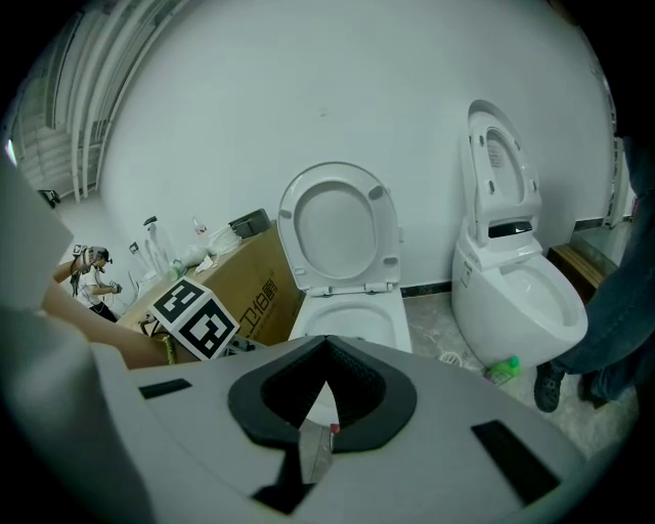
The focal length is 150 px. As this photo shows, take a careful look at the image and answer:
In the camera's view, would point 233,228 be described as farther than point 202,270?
Yes

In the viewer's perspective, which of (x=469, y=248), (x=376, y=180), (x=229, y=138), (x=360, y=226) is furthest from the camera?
(x=229, y=138)

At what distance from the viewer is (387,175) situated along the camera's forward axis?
23.05 inches

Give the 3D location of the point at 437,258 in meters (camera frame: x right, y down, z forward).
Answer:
(0.593, -0.022, 0.727)

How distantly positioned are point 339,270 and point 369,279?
0.344 feet

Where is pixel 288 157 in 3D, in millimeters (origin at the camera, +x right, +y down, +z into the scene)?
(-171, -469, 601)

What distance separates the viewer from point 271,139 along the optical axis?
566 millimetres

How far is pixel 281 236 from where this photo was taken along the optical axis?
48.7 centimetres

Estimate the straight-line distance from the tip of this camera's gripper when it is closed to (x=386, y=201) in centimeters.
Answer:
37.5

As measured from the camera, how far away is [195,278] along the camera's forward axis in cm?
44.1

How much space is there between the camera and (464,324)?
57.0 centimetres

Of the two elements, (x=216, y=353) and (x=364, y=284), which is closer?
(x=216, y=353)

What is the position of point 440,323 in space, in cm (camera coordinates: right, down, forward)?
(61.2, 33.0, 69.1)

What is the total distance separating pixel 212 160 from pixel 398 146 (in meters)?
0.918

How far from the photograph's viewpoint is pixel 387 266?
17.67 inches

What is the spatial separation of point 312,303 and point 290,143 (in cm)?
68.0

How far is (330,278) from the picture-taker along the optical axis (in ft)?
1.705

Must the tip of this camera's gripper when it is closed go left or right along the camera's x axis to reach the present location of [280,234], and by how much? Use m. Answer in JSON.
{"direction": "left", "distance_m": 0.140}

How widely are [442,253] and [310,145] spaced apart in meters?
0.825

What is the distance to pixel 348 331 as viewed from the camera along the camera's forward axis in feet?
1.900

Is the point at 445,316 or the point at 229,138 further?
the point at 445,316

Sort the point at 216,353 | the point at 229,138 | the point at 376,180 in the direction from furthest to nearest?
the point at 229,138, the point at 376,180, the point at 216,353

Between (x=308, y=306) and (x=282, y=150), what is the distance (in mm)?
672

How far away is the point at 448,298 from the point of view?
2.596 feet

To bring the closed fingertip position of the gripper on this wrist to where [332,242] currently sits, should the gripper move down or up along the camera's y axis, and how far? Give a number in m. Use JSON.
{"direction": "up", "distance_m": 0.116}

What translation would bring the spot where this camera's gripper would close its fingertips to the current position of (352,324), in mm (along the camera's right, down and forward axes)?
(107, 187, 462)

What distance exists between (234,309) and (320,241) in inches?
14.71
